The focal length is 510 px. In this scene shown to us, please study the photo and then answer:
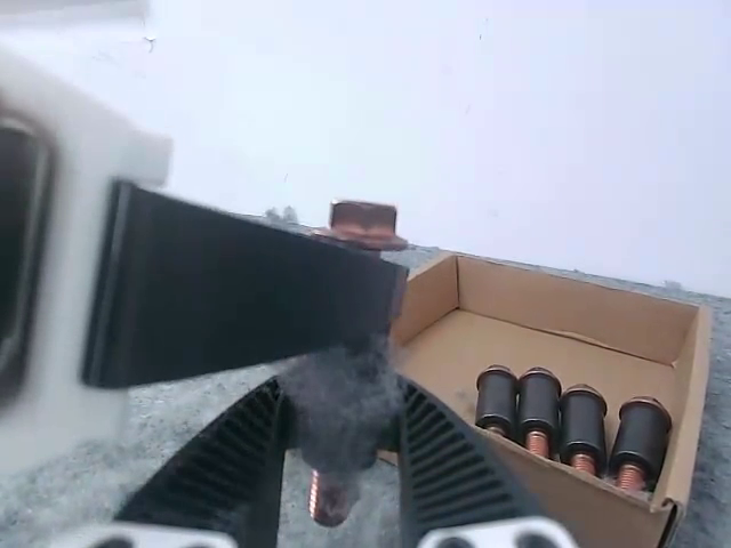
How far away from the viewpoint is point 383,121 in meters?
0.449

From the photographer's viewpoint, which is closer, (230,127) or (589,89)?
(589,89)

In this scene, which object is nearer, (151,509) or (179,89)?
(151,509)

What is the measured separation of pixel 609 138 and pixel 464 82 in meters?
0.117

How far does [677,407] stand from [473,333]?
0.391 ft

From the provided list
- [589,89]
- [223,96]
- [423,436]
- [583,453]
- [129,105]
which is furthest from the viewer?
[129,105]

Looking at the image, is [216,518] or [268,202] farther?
[268,202]

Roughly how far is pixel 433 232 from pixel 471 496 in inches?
15.20

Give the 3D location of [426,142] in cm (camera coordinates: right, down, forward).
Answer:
(4.2, -11.3, 43.7)

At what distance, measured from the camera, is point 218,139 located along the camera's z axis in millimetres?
544

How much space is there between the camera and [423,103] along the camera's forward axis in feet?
1.401

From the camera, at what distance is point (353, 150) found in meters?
0.472

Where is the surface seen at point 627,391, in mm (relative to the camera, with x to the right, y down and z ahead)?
(126, 59, 261)

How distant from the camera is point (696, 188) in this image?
35.8cm

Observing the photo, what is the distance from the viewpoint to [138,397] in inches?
10.11

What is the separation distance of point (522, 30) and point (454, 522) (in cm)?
37.5

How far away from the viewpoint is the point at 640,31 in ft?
1.121

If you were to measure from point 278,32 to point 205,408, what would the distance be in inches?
14.10

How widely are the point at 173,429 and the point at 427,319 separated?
15.4 cm

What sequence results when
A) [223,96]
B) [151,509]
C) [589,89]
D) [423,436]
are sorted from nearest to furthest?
[151,509] → [423,436] → [589,89] → [223,96]

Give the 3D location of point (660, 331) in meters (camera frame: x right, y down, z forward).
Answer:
(0.152, 0.031, 0.277)

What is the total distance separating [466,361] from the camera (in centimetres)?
28.6

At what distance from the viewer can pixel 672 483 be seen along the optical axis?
0.520 ft
